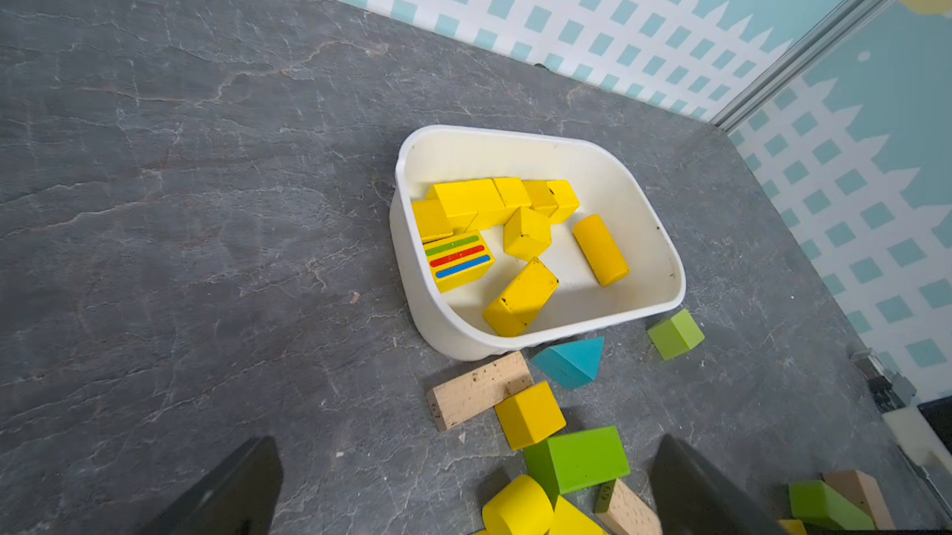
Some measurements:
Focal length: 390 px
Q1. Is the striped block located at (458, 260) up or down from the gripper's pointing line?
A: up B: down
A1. B

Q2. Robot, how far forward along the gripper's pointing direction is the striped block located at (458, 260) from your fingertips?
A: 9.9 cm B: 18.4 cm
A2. B

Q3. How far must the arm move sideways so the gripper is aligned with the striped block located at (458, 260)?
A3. Left 0.2 cm.

